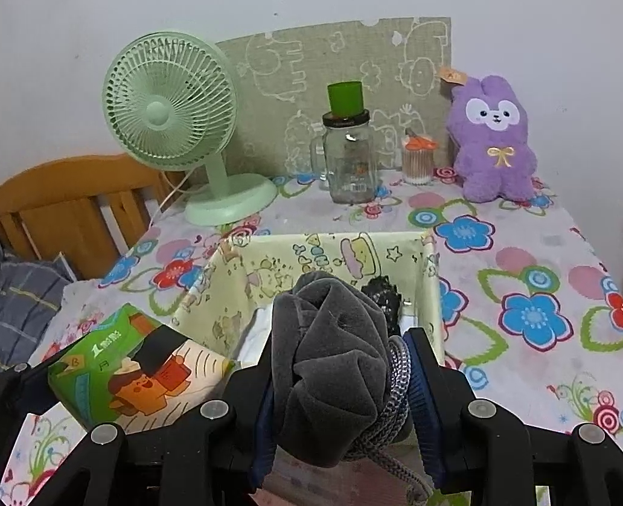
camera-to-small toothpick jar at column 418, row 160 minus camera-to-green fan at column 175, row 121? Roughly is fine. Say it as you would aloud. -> Twelve centimetres
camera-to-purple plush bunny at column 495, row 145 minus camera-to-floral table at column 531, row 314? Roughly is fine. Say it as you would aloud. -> Seventeen centimetres
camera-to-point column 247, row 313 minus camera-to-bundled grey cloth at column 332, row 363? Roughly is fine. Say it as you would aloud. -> Twenty-nine centimetres
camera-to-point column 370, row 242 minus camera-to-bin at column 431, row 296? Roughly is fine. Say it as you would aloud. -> Eight centimetres
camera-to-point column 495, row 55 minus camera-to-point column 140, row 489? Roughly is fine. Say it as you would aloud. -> Forty-six centimetres
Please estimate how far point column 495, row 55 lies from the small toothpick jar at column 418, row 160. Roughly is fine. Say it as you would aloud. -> Twenty-five centimetres
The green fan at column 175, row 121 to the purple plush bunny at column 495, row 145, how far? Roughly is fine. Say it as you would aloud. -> Forty-seven centimetres
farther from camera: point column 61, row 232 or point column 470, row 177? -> Point column 61, row 232
